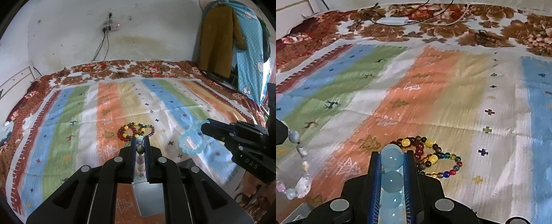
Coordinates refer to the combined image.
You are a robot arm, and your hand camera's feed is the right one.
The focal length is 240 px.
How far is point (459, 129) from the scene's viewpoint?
1.398 feet

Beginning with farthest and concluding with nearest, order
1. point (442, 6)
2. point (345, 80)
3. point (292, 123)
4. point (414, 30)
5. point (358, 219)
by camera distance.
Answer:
point (442, 6)
point (414, 30)
point (345, 80)
point (292, 123)
point (358, 219)

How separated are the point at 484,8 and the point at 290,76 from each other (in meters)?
0.849

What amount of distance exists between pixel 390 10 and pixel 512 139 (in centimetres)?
96.4

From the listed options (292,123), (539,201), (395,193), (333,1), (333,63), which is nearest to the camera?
(395,193)

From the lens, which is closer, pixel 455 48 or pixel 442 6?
pixel 455 48

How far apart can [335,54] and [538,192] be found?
0.772 m

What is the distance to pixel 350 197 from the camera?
0.276 ft

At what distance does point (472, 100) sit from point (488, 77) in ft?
0.414

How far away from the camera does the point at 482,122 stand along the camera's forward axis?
43.4 cm

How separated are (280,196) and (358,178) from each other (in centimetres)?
27.9

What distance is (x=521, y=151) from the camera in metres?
0.364

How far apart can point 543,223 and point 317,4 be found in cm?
149.4

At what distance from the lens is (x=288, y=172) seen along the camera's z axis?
16.0cm

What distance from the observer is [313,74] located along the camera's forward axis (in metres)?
0.681

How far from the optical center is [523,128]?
40.7 cm

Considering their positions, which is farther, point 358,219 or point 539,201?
point 539,201

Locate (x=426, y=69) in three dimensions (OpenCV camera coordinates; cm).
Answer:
(3.3, -11.6, 64.5)

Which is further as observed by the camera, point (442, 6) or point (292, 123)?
point (442, 6)

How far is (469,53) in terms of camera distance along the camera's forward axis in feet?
2.386

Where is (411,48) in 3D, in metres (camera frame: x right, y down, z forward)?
(-0.008, -0.217, 0.798)

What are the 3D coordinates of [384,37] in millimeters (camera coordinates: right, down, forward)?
(-117, -305, 931)

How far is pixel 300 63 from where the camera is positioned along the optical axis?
0.767 metres
